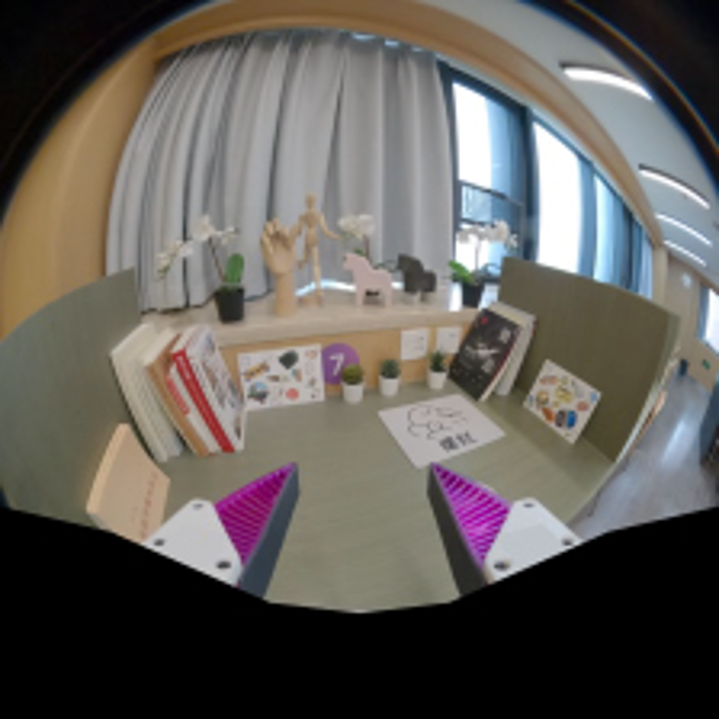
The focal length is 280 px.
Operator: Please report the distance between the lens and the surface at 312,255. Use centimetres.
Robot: 76.1 centimetres.
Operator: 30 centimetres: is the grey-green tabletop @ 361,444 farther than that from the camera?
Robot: Yes.
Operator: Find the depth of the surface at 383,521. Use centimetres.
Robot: 40.4 centimetres.
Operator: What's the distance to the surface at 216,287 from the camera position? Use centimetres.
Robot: 92.3 centimetres.
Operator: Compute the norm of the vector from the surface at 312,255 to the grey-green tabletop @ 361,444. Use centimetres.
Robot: 53.0 centimetres.
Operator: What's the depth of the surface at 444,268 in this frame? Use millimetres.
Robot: 1161 millimetres.
